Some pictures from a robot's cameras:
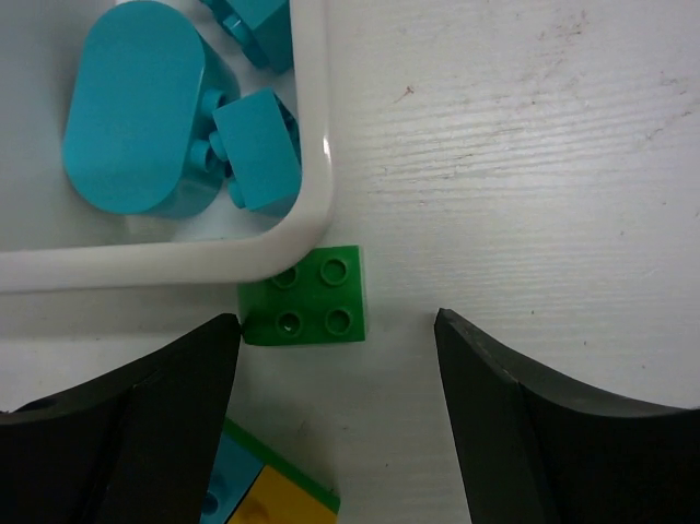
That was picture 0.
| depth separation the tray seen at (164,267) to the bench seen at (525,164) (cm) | 8.3 |
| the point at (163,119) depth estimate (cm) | 12.5 |
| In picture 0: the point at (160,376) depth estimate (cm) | 9.0 |
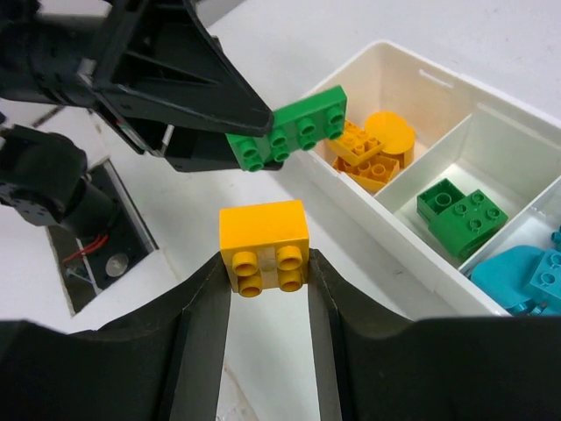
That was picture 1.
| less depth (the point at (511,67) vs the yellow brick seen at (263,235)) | yellow brick seen at (263,235) |
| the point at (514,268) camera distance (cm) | 26.0 |
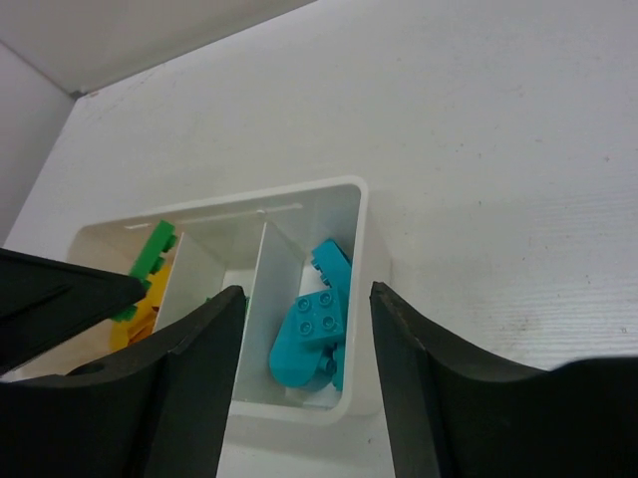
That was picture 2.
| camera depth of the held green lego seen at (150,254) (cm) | 22.7 |
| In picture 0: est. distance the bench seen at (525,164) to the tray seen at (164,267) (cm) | 12.8 |
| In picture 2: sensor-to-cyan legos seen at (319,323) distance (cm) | 25.1 |
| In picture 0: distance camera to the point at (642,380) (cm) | 15.1 |
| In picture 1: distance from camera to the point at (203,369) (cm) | 9.2 |
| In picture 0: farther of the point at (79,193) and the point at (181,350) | point at (79,193) |
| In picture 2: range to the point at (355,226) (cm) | 27.9 |
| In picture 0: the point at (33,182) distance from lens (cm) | 11.6 |
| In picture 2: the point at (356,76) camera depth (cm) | 42.2 |
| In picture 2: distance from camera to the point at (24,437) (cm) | 4.6 |
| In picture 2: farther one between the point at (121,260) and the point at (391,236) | point at (121,260) |
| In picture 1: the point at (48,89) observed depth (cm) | 21.4 |
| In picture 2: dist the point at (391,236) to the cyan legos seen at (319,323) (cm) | 10.5 |
